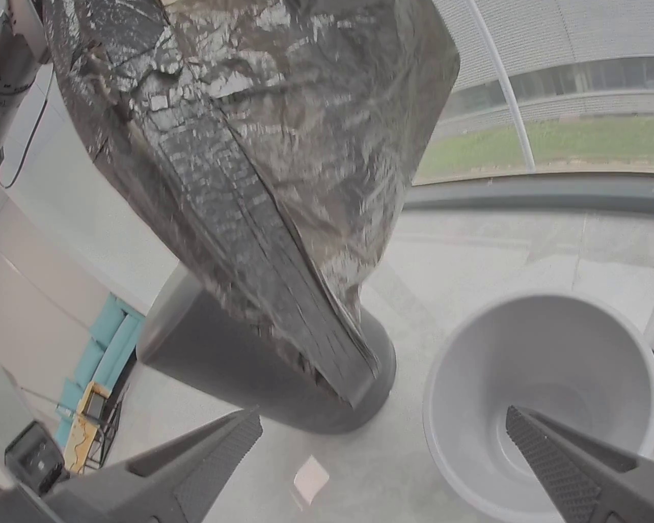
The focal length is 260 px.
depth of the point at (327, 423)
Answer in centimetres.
43.1

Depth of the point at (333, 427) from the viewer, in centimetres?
44.5

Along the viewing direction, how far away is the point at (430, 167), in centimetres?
73.5

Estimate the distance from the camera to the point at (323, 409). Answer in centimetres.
40.0

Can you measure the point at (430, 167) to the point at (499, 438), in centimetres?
71.7

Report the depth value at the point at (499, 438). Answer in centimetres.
27.9

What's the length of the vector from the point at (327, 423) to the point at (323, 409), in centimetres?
5.9

